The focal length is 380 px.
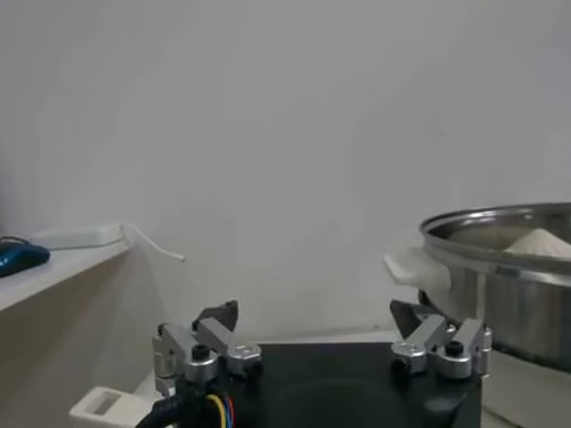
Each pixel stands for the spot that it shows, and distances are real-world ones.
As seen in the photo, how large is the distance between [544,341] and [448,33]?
513 millimetres

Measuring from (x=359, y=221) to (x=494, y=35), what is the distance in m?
0.358

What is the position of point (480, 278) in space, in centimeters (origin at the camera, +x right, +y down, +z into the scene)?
(14.0, 4.6, 26.8)

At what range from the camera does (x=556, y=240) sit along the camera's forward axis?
383 millimetres

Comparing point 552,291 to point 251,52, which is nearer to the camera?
point 552,291

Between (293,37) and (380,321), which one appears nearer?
(293,37)

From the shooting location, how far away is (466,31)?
23.11 inches

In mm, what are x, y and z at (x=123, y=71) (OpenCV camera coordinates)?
(-268, -235, 639)

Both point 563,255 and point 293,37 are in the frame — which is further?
point 293,37

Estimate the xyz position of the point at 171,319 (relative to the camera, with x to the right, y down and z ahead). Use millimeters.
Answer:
(-206, 190, 694)

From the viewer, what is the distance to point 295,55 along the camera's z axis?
0.612m

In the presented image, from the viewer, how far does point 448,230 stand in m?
0.424

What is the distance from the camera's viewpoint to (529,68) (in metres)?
0.587

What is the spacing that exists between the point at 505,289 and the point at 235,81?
0.512 meters

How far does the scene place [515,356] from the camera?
0.254 metres

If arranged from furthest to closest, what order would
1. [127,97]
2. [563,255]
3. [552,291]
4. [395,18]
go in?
[127,97], [395,18], [563,255], [552,291]

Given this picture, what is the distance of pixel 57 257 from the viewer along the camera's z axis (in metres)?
0.555

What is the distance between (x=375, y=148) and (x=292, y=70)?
0.601 feet

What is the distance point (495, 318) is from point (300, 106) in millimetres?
454

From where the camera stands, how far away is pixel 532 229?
1.477 feet

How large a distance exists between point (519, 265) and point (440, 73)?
0.446 meters

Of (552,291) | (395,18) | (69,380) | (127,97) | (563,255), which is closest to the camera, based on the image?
(552,291)

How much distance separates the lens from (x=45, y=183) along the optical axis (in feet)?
2.213
